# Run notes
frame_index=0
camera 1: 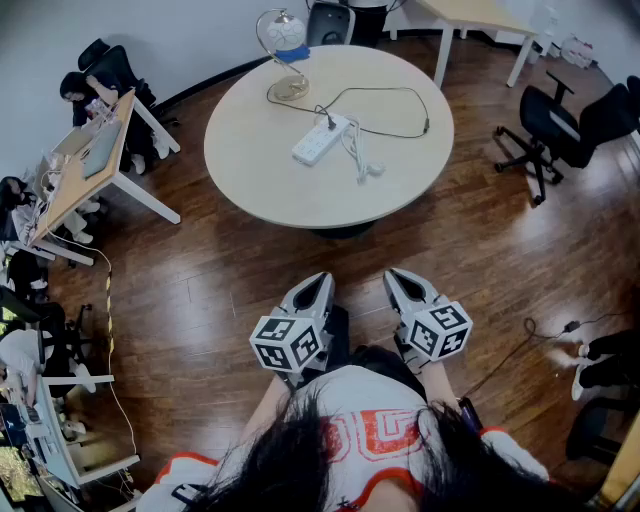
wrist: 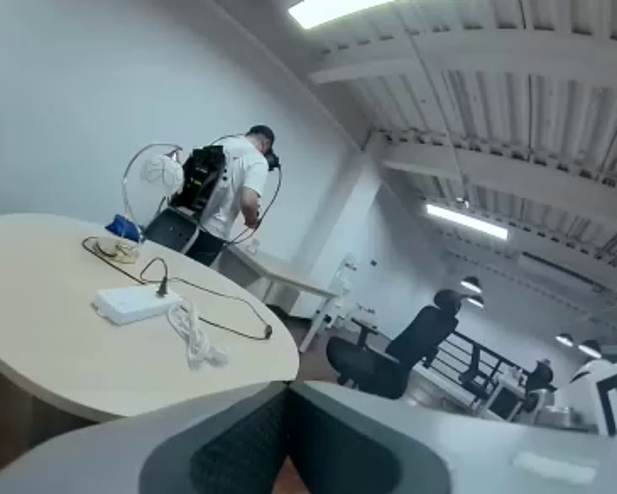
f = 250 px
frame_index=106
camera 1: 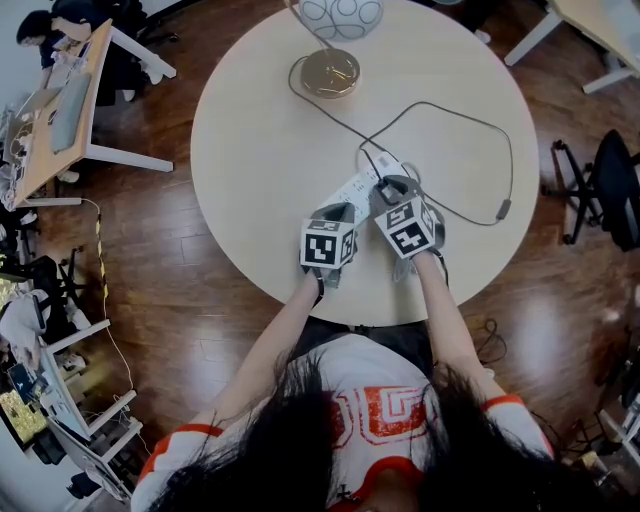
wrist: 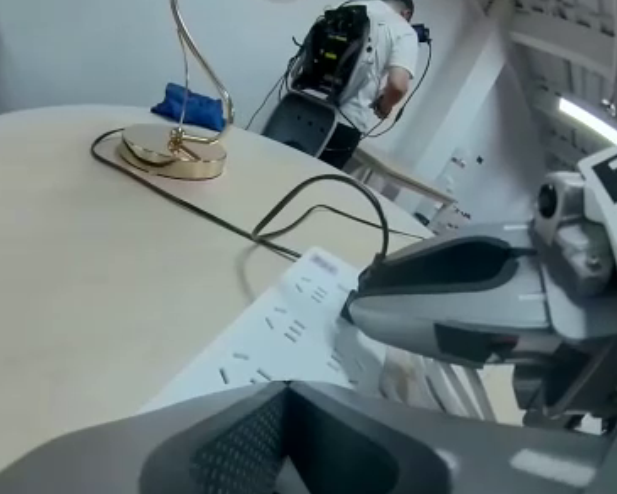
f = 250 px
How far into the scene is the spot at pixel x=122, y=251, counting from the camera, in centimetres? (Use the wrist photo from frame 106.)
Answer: In camera coordinates, the spot at pixel x=122, y=251 has a depth of 16 cm.
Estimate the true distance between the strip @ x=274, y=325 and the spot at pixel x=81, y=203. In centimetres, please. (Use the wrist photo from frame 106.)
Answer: A straight line from the strip @ x=274, y=325 to the spot at pixel x=81, y=203 would be 20 cm long.
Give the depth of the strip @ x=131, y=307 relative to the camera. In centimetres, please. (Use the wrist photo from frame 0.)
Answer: From where the picture was taken, the strip @ x=131, y=307 is about 42 cm away.
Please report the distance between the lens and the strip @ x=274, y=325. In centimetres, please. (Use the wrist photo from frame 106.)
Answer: The distance between the lens and the strip @ x=274, y=325 is 14 cm.
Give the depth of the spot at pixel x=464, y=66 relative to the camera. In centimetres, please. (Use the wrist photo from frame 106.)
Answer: The z-distance from the camera to the spot at pixel x=464, y=66 is 202 cm.
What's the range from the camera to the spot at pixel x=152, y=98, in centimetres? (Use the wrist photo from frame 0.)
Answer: Looking through the camera, the spot at pixel x=152, y=98 is about 160 cm away.
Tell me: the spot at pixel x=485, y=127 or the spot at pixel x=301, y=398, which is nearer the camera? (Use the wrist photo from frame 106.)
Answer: Comparing the spot at pixel x=485, y=127 and the spot at pixel x=301, y=398, the smaller distance from the camera belongs to the spot at pixel x=301, y=398.
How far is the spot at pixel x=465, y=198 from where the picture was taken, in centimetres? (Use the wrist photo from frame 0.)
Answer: The range from the camera to the spot at pixel x=465, y=198 is 294 cm.
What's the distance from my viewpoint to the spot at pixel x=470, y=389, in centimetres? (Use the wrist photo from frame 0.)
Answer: The spot at pixel x=470, y=389 appears at a camera distance of 279 cm.
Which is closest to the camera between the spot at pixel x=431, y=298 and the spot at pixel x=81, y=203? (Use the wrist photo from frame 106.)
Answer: Comparing how far the spot at pixel x=431, y=298 and the spot at pixel x=81, y=203 are from the camera, the nearer is the spot at pixel x=431, y=298.
